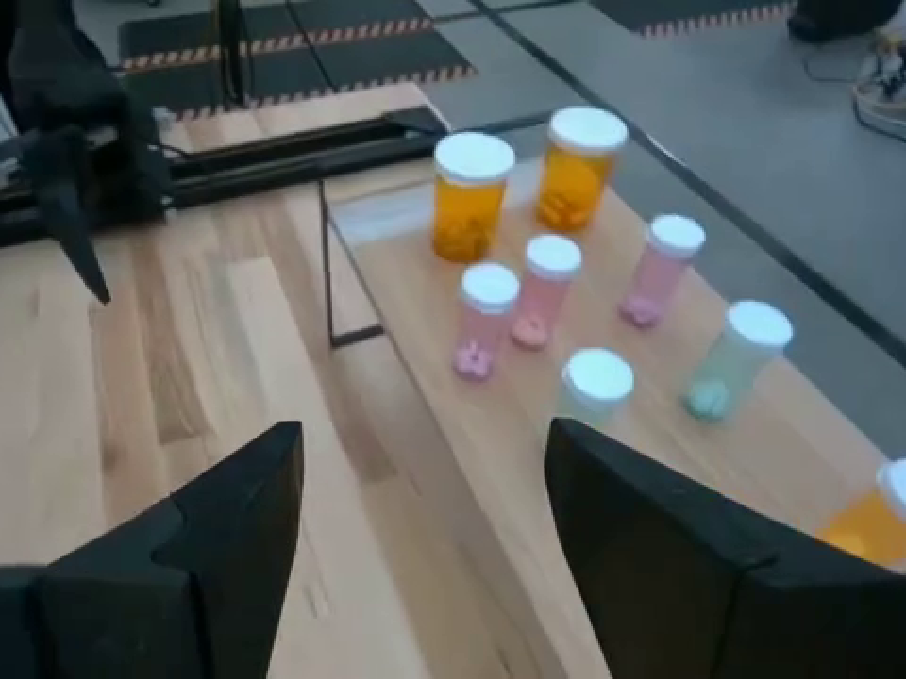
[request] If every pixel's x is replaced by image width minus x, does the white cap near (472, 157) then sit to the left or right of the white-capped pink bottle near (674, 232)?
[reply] right
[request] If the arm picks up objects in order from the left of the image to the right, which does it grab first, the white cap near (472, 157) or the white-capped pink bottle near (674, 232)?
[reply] the white cap
